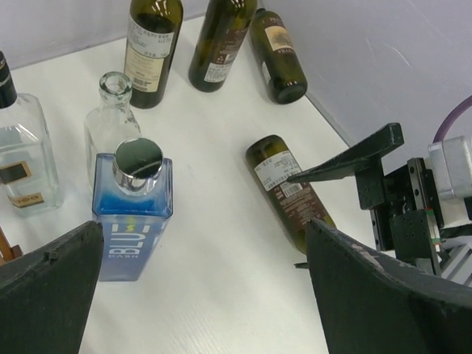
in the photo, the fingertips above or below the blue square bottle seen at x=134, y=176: below
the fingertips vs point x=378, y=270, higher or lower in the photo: higher
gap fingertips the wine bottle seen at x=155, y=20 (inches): 15.8
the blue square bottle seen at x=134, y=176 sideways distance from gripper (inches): 1.8 to the left
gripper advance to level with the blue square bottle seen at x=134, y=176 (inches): 2.8
